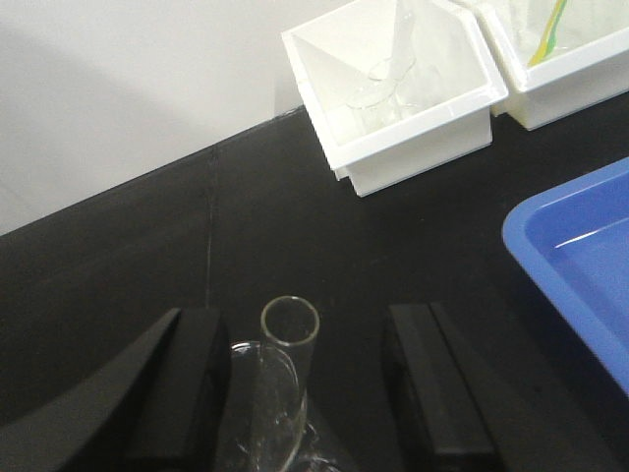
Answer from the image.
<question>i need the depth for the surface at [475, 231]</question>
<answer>The surface at [475, 231] sits about 36.2 cm away.</answer>
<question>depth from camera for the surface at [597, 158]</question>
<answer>The surface at [597, 158] sits about 37.0 cm away.</answer>
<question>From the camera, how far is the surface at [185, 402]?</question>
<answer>The camera is 8.4 cm from the surface at [185, 402].</answer>
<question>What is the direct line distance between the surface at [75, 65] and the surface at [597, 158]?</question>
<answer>Around 58.2 cm.</answer>
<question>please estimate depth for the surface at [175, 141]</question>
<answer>68.5 cm or so.</answer>
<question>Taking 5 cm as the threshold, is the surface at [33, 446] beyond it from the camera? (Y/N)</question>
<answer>Y.</answer>
